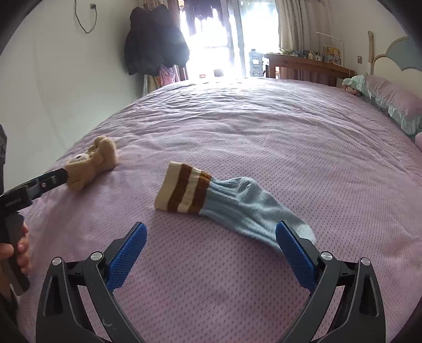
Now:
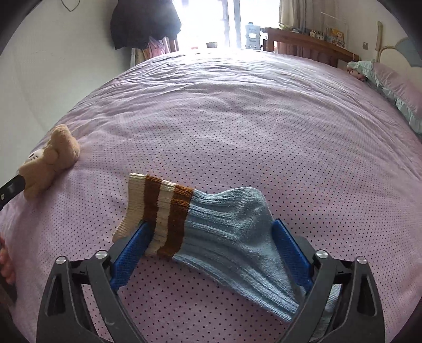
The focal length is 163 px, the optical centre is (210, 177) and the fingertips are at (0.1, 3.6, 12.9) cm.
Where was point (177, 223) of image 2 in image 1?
[201, 191]
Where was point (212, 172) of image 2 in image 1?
[221, 168]
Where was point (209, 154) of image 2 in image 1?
[219, 159]
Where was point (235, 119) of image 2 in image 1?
[237, 138]
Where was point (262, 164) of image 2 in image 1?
[254, 163]
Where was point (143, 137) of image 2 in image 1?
[173, 150]
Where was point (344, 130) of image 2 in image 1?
[323, 140]
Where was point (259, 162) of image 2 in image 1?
[252, 163]
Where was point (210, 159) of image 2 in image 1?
[220, 162]
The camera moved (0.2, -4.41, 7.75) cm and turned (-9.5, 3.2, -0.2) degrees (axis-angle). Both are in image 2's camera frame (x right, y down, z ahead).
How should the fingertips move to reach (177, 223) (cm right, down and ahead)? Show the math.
Match in image 1: (201, 191)
Lens distortion: small
Without the rotation = (201, 191) rotated by (9.5, -3.2, 0.2) degrees = (192, 164)
Disparity in y = 164 - 223 = -59 px
Pixels from centre = 164 - 177 = -13 px
Depth = (focal length · move down - pixels from centre · move ahead) / disparity = (163 · (-4.41) - (-13) · 7.75) / (-59) = (-718.83 - (-100.75)) / (-59) = -618.08 / (-59) = 10.5 cm
Right of the camera ≈ -2.2 cm
Down from the camera ≈ 3.1 cm
Offset = (right, down, depth) - fingertips = (-2.2, 3.1, 10.5) - (0.1, 3.6, 12.9) = (-2.3, -0.5, -2.4) cm
If I closed now, would that point be between the fingertips? maybe
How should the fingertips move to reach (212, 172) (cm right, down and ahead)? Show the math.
Match in image 1: (221, 168)
Lens distortion: small
Without the rotation = (221, 168) rotated by (9.5, -3.2, 0.2) degrees = (212, 140)
Disparity in y = 140 - 172 = -32 px
Pixels from centre = 140 - 177 = -37 px
Depth = (focal length · move down - pixels from centre · move ahead) / disparity = (163 · (-4.41) - (-37) · 7.75) / (-32) = (-718.83 - (-286.75)) / (-32) = -432.08 / (-32) = 13.5 cm
Right of the camera = (x - centre x) · depth / focal length = (212 - 210) · 13.5 / 163 = 0.2 cm
Down from the camera = (y - centre y) · depth / focal length = (172 - 177) · 13.5 / 163 = -0.4 cm
Offset = (right, down, depth) - fingertips = (0.2, -0.4, 13.5) - (0.1, 3.6, 12.9) = (0.1, -4.0, 0.6) cm
If I closed now, would that point be between the fingertips? no
